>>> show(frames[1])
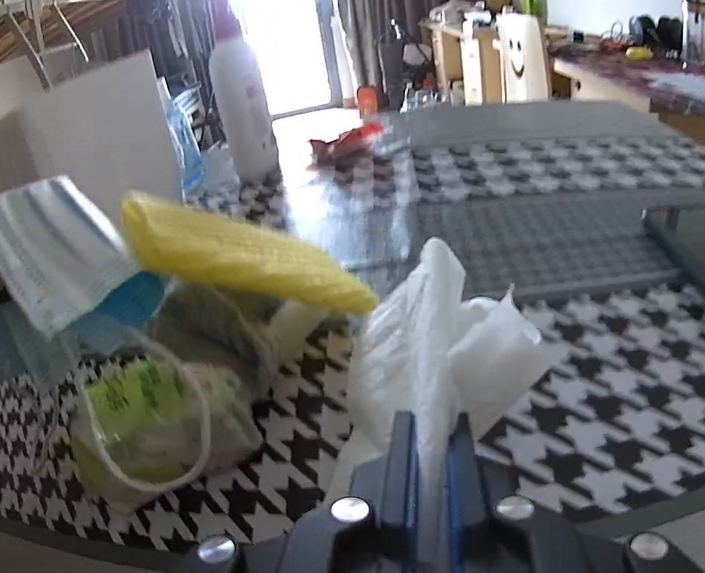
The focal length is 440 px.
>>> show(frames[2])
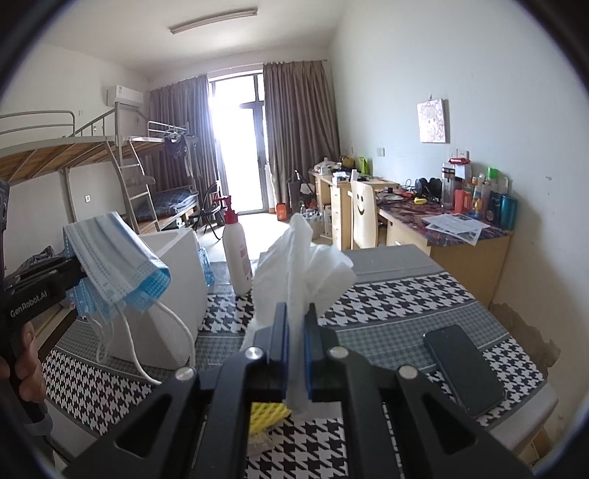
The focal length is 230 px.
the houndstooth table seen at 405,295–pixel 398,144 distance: 174.7 cm
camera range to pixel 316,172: 303.1 cm
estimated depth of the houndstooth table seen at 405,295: 40.4 cm
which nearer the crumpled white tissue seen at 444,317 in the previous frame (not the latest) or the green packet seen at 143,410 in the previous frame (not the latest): the crumpled white tissue
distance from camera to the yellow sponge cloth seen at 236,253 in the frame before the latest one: 14.9 cm
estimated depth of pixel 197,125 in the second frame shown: 316.9 cm
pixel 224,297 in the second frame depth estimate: 45.0 cm
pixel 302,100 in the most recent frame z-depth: 317.1 cm
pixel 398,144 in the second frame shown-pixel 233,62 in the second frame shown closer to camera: pixel 398,144 in the second frame shown
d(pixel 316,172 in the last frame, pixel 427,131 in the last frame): 194.7 cm
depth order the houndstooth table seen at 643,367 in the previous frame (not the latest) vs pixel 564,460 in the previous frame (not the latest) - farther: the houndstooth table seen at 643,367 in the previous frame (not the latest)
